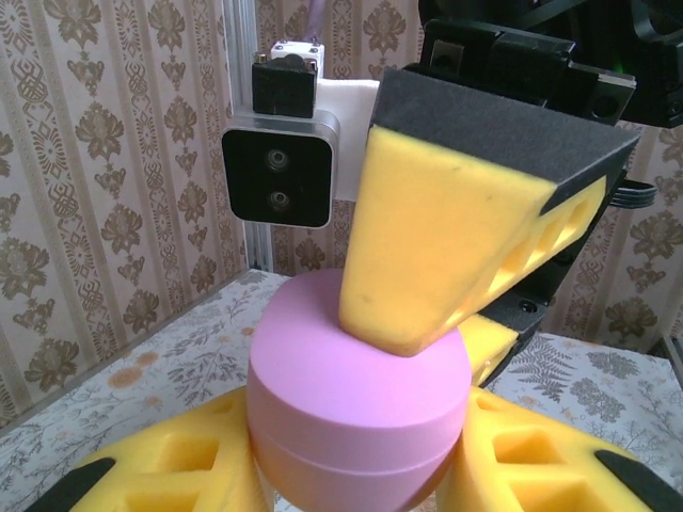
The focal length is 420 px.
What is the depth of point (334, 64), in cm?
68.3
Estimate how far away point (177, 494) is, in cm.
6.0
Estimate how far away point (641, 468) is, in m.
0.065
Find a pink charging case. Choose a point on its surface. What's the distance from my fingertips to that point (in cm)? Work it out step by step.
Where the fingertips would meet: at (353, 408), depth ≈ 9.4 cm
Pink charging case: at (356, 424), depth ≈ 6.2 cm
Ahead = object depth − fingertip depth = 6.2 − 9.4 = -3.2 cm
Right of the fingertips ≈ 0.0 cm
Down from the fingertips ≈ -0.9 cm
Distance = √(ahead² + right² + down²) = √((-3.2)² + 0.0² + (-0.9)²) = 3.3 cm
